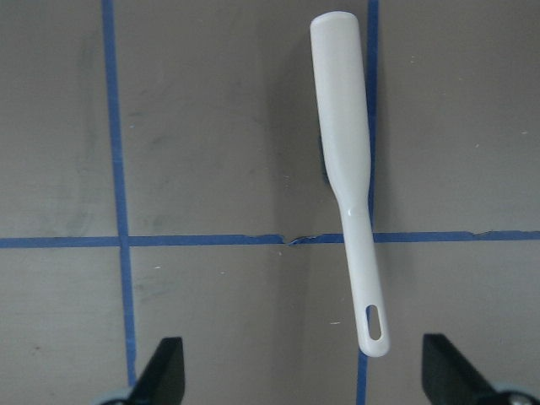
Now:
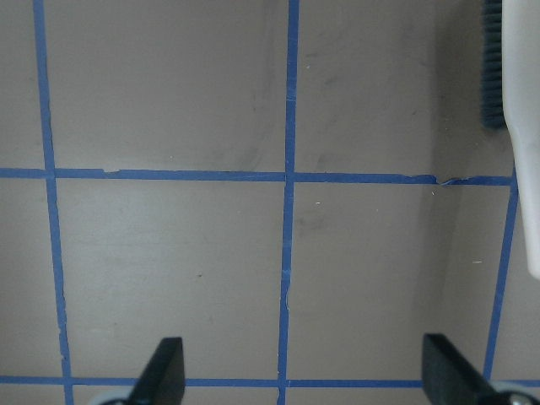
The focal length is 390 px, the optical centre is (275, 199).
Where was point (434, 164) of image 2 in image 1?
[279, 224]
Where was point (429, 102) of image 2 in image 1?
[266, 159]
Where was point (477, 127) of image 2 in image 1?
[320, 184]
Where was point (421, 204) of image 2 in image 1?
[269, 265]
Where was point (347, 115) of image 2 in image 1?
[179, 175]
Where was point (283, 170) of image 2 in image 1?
[116, 235]
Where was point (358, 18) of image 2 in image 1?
[181, 74]
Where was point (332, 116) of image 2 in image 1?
[164, 176]
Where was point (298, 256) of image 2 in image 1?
[141, 324]
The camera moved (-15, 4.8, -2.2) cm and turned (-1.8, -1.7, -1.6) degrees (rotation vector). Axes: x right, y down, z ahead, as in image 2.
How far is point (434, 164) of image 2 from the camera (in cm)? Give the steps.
In image 1: (279, 224)
Lens distortion: small
Without the rotation = (279, 224) rotated by (1.8, 1.7, 1.6) degrees = (290, 212)
Parallax in x = 290 - 434 = -144 px
Pixels from centre = 290 - 275 = 15 px
Depth = (focal length × move right - pixels from centre × move ahead) / parallax = (390 × (-15) - 15 × (-2.2)) / (-144) = (-5850 - (-33)) / (-144) = -5817 / (-144) = 40.4 cm
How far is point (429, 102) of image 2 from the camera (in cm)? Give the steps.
In image 1: (266, 159)
Lens distortion: small
Without the rotation = (266, 159) rotated by (1.8, 1.7, 1.6) degrees = (279, 147)
Parallax in x = 279 - 429 = -150 px
Pixels from centre = 279 - 275 = 4 px
Depth = (focal length × move right - pixels from centre × move ahead) / parallax = (390 × (-15) - 4 × (-2.2)) / (-150) = (-5850 - (-8.8)) / (-150) = -5841.2 / (-150) = 38.9 cm
